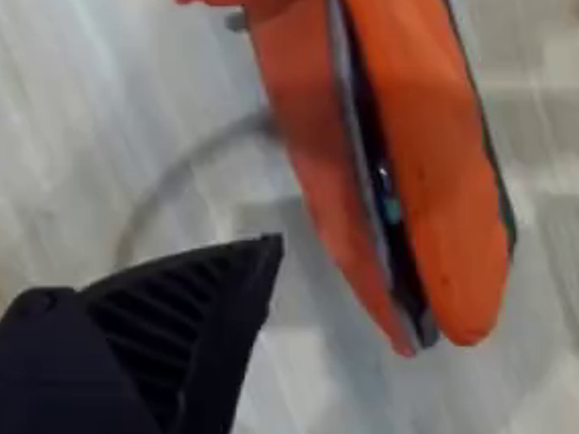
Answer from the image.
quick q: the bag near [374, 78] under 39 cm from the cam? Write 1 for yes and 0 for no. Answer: 1
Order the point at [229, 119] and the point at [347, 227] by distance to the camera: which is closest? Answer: Between the point at [229, 119] and the point at [347, 227], the one more in the foreground is the point at [347, 227].
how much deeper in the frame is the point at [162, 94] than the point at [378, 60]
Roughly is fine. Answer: From the viewpoint, the point at [162, 94] is farther than the point at [378, 60] by approximately 11 cm.
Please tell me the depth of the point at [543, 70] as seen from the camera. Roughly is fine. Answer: The depth at the point at [543, 70] is 34 cm.
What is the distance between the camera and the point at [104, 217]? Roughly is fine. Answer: The point at [104, 217] has a depth from the camera of 37 cm.
